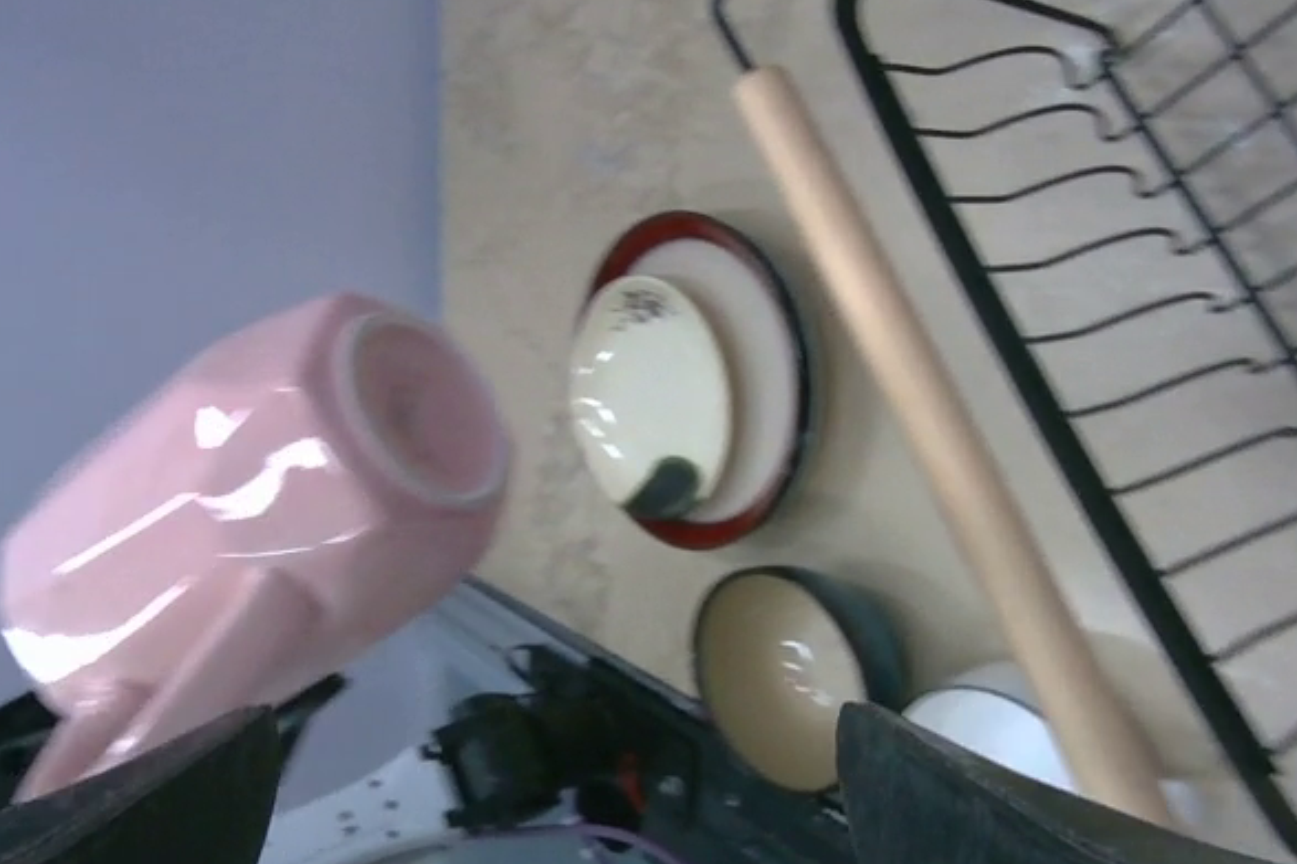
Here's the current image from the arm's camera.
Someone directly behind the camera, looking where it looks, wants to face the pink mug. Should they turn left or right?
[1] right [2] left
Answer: 2
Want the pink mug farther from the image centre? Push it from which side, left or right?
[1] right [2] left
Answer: 1
